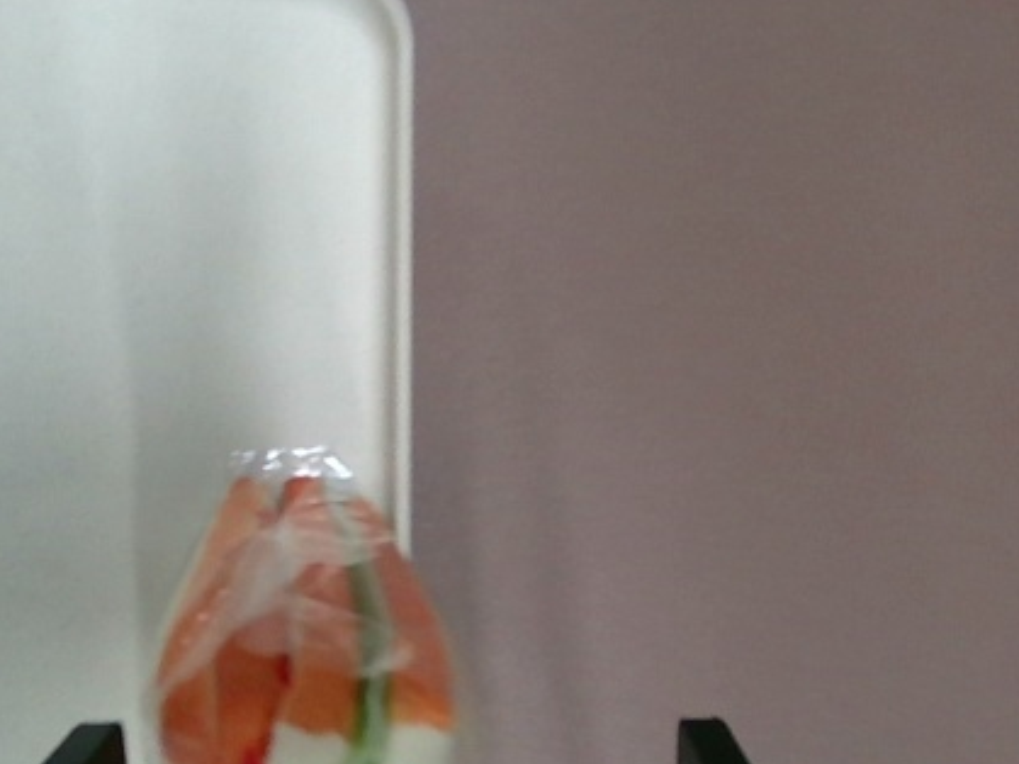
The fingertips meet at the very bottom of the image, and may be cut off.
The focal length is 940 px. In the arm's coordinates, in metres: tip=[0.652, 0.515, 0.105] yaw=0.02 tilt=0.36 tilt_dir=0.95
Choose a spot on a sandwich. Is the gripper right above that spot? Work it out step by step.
Sandwich: at (302, 675)
Going straight down, the gripper lands at: (399, 715)
Error right in the picture ~ -0.018 m
Error up in the picture ~ 0.007 m
Picture right, in the arm's axes = (cos(yaw), sin(yaw)) = (cos(0.02), sin(0.02)) = (1.000, 0.020)
Picture up, in the arm's axes = (-sin(yaw), cos(yaw)) = (-0.020, 1.000)
Move = error right * picture right + error up * picture up = -0.018 * (1.000, 0.020) + 0.007 * (-0.020, 1.000) = (-0.018, 0.007) m
Target = tip + move = (0.652, 0.515) + (-0.018, 0.007) = (0.634, 0.522) m
Length of the move = sqrt((-0.018)**2 + 0.007**2) = 0.019 m
Lined up (within 0.02 m)? 0.019 < 0.02, so yes
